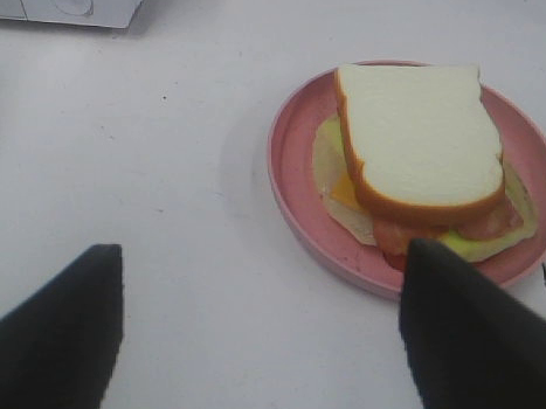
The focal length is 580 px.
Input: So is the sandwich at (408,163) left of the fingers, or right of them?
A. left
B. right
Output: B
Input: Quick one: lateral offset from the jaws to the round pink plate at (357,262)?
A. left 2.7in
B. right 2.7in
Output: B
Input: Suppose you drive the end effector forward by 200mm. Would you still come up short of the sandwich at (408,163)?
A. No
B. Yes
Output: B
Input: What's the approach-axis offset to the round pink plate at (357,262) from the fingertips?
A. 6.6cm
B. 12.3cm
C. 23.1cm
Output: C
